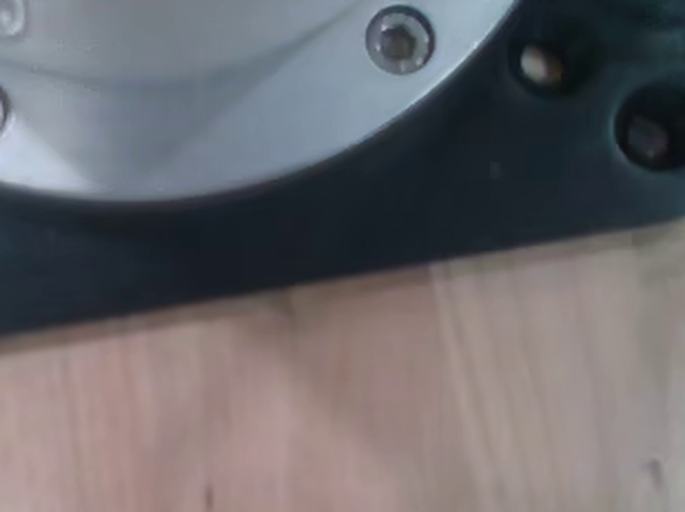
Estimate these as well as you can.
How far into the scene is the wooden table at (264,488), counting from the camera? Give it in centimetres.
18.1 cm
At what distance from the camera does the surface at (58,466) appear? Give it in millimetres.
178 mm
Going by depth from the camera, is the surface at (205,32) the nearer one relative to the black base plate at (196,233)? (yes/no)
yes
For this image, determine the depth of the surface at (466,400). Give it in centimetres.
18.6 cm
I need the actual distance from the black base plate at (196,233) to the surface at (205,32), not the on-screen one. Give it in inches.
2.0 in
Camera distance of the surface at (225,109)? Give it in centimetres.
14.9 cm
